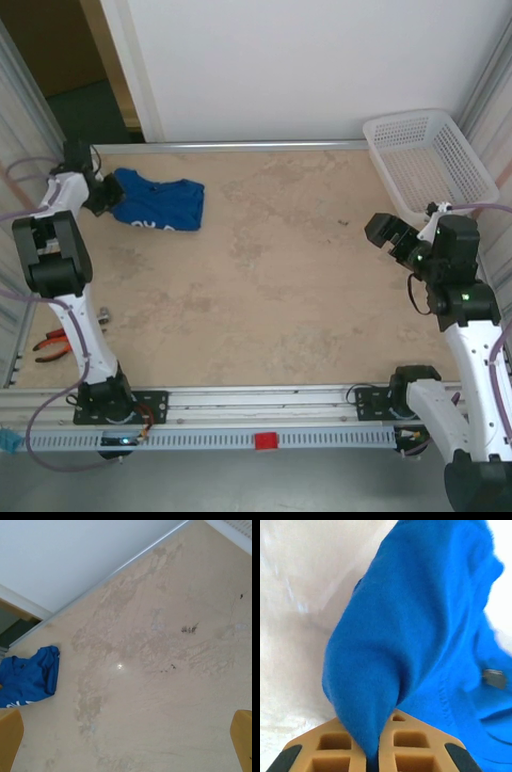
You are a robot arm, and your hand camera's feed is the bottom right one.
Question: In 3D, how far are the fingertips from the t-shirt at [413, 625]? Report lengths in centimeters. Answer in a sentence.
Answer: The straight-line distance between the gripper tips and the t-shirt at [413, 625] is 4.6 centimeters.

